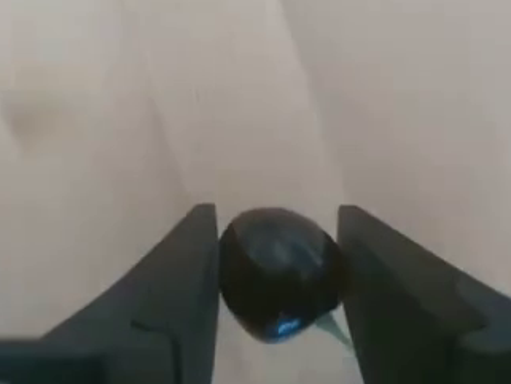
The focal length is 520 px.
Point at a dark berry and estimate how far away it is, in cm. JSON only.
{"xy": [280, 274], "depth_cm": 9.0}
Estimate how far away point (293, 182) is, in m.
0.15
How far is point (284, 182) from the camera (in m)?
0.15
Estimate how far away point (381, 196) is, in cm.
15.3
